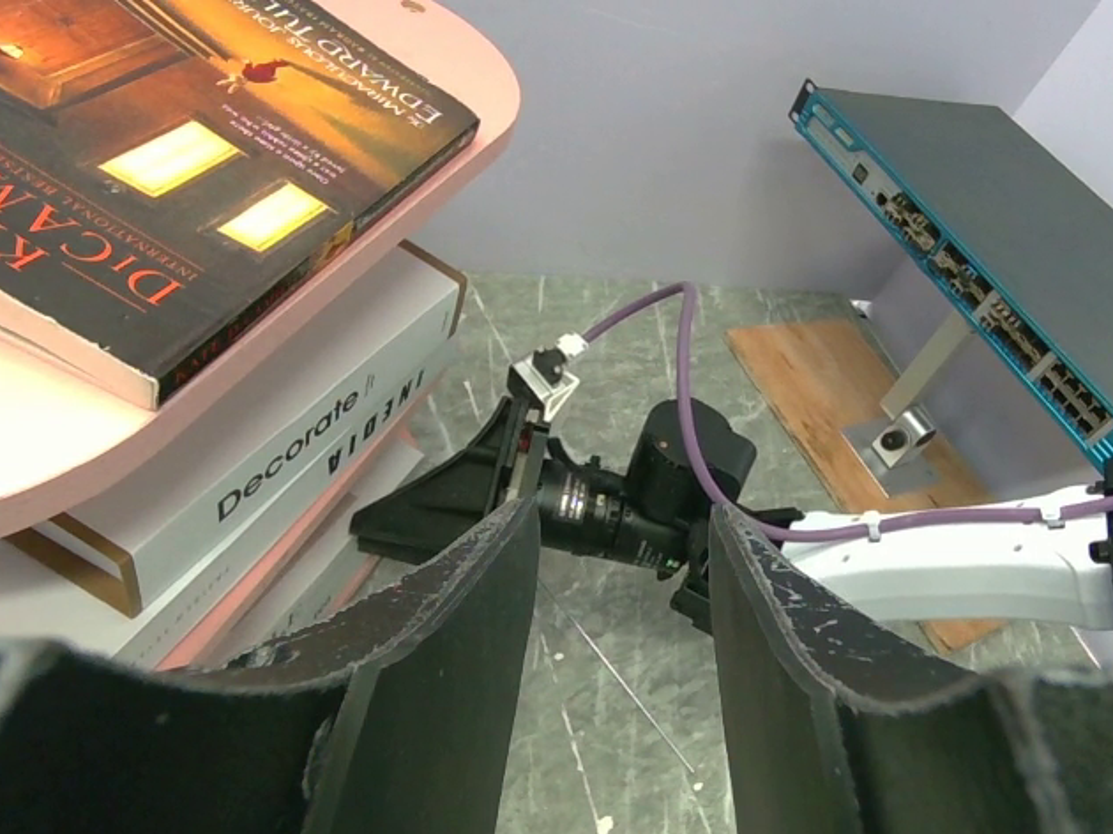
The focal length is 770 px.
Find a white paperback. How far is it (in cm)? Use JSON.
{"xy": [142, 530], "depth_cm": 26.4}
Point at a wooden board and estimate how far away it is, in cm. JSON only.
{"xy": [818, 371], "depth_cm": 95.4}
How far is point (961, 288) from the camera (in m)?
0.627
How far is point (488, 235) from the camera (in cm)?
81.9
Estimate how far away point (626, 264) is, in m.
0.924
